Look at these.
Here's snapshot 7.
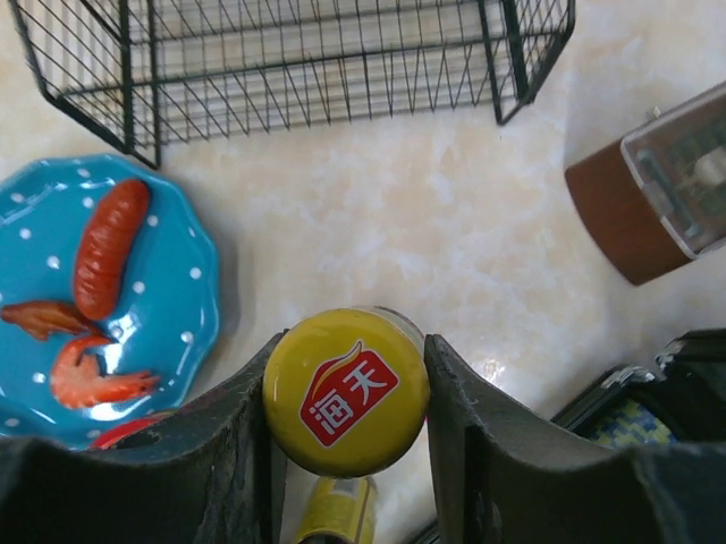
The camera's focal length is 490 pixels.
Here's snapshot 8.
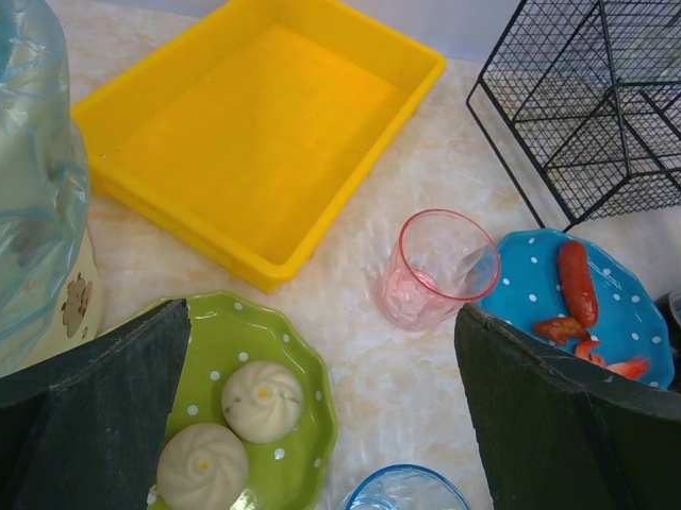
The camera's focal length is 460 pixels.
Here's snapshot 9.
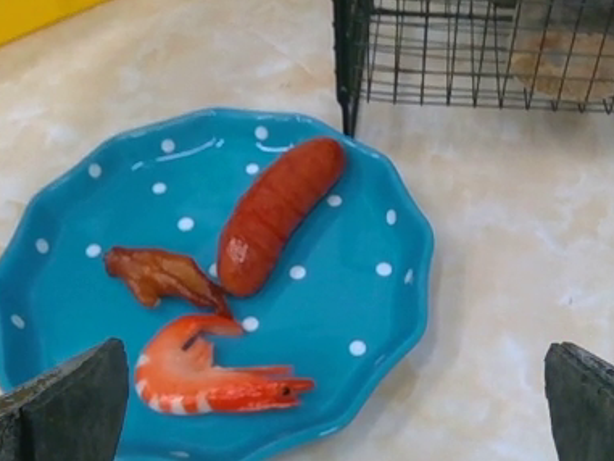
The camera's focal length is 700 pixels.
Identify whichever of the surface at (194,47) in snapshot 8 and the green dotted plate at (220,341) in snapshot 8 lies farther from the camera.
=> The surface at (194,47) in snapshot 8
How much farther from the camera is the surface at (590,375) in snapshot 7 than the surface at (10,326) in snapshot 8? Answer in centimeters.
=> 12.7 cm
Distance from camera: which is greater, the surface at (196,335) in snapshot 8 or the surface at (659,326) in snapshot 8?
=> The surface at (659,326) in snapshot 8
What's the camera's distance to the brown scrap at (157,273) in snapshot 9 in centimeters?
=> Around 30.8 cm
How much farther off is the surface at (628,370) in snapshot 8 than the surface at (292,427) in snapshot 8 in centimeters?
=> Around 9.8 cm
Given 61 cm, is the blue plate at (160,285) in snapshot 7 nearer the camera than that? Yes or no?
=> Yes
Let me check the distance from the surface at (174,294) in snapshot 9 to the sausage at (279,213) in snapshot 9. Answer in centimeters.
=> Around 5.8 cm
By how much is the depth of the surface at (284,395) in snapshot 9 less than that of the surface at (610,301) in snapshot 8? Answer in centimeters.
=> 21.0 cm
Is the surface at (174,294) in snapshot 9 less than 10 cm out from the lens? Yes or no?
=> No
